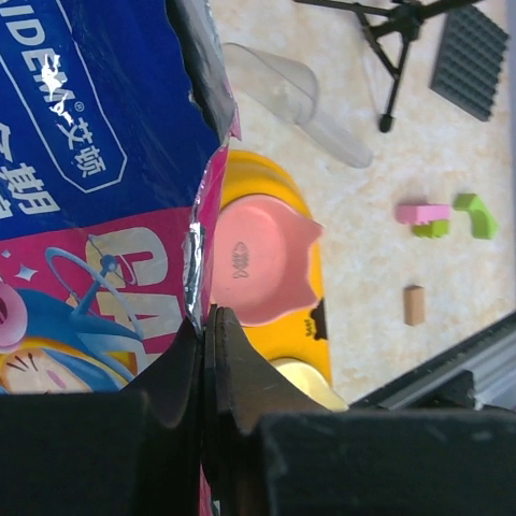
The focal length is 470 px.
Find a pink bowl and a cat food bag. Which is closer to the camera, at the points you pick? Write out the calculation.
Pink bowl: pixel (267, 235), depth ≈ 48.3 cm
Cat food bag: pixel (4, 126), depth ≈ 12.9 cm
Depths: 12.9 < 48.3
Closer to the camera: cat food bag
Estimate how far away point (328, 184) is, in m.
0.541
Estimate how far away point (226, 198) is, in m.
0.429
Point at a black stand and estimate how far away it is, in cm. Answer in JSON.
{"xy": [400, 26], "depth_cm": 48.6}
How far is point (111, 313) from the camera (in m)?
0.150
